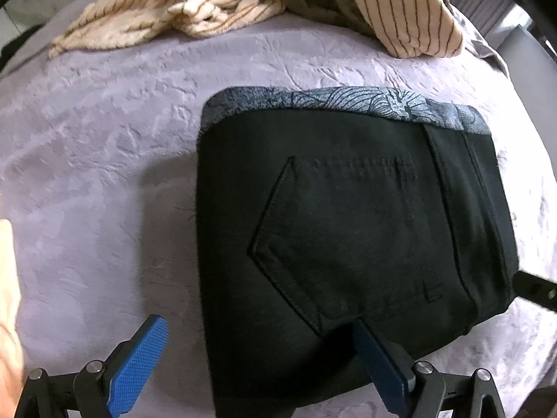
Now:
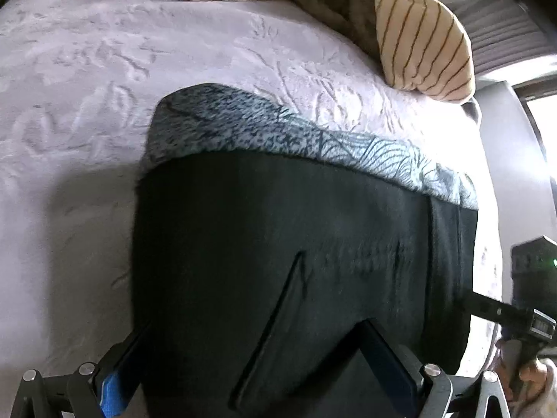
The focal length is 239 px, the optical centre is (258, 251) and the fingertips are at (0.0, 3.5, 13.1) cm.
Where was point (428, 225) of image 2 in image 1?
[428, 147]
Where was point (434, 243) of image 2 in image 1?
[439, 161]
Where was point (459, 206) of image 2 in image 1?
[464, 131]
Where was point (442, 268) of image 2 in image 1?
[457, 184]
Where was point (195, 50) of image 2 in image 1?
[221, 73]
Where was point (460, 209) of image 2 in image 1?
[466, 134]
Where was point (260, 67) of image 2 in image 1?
[272, 71]
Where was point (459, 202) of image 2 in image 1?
[462, 128]
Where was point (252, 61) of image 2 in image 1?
[265, 70]
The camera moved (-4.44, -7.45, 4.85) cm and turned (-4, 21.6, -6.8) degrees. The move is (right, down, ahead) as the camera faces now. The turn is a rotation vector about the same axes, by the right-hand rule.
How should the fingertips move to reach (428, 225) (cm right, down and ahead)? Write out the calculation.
Same point in image 1: (428, 147)
Lens distortion: too large to triangulate
Depth ≈ 16.1 cm
Right of the camera ≈ 14.1 cm
Down from the camera ≈ -2.1 cm
From the fingertips = (right, down, depth) − fingertips = (14.1, -2.1, 16.1) − (0.0, 3.5, 13.1) = (14.1, -5.6, 3.0) cm
Between the fingers? no
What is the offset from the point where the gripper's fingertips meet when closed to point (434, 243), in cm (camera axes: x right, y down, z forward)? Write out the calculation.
Same point in image 1: (439, 161)
Lens distortion: too large to triangulate
Depth ≈ 16.2 cm
Right of the camera ≈ 14.9 cm
Down from the camera ≈ -0.7 cm
From the fingertips = (right, down, depth) − fingertips = (14.9, -0.7, 16.2) − (0.0, 3.5, 13.1) = (14.9, -4.2, 3.1) cm
Between the fingers? no
